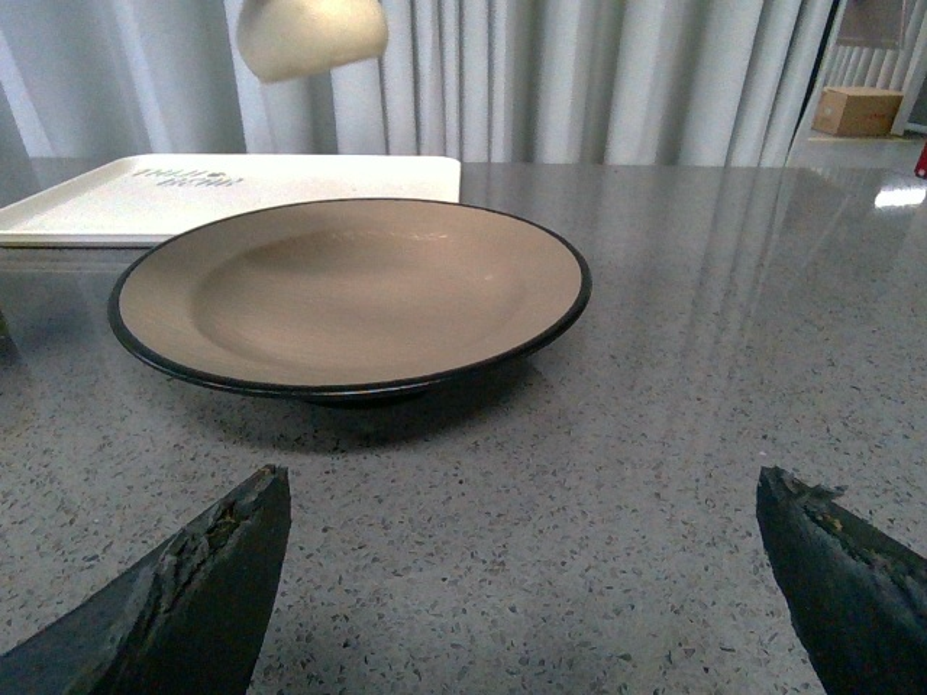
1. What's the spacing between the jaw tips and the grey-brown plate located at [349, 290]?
About 0.242 m.
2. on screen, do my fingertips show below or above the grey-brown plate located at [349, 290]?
Below.
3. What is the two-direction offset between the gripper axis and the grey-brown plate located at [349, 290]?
Left 0.073 m, down 0.061 m.
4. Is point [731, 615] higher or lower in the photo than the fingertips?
Lower.
